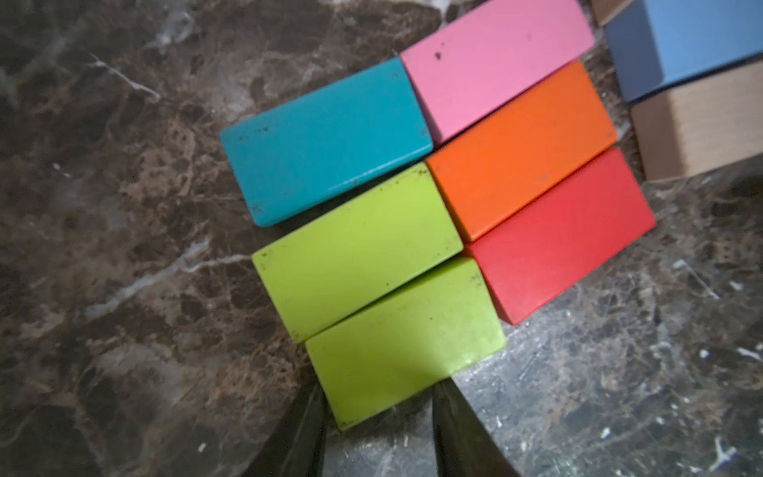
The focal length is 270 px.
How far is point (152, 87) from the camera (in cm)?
9.2
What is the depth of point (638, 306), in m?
0.11
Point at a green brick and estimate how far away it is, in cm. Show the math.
Pixel: (364, 249)
Endpoints: (272, 300), (444, 205)
Apparent span = sqrt((444 - 272)^2 + (300 - 205)^2) = 196 px
Physical span ≈ 6.0 cm
Depth = focal length * physical span / apparent span = 270 * 6.0 / 196 = 8.3 cm
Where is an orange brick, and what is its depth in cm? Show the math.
Pixel: (552, 130)
Endpoints: (446, 202), (599, 98)
Apparent span = sqrt((599 - 446)^2 + (202 - 98)^2) = 185 px
Physical span ≈ 6.1 cm
Depth = focal length * physical span / apparent span = 270 * 6.1 / 185 = 8.9 cm
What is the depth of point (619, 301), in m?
0.11
